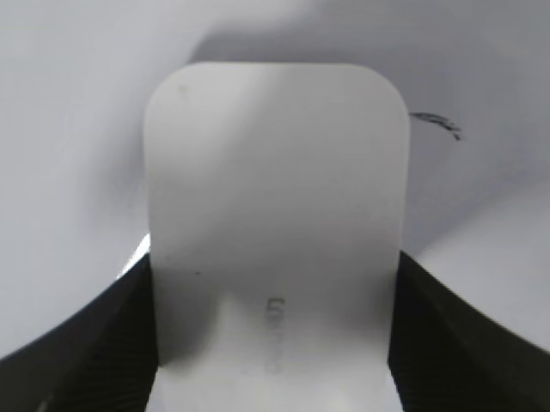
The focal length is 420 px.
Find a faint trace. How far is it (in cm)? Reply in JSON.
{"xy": [442, 124], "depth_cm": 13.0}
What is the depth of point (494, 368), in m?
0.07
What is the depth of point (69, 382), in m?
0.06
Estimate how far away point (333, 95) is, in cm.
9.7
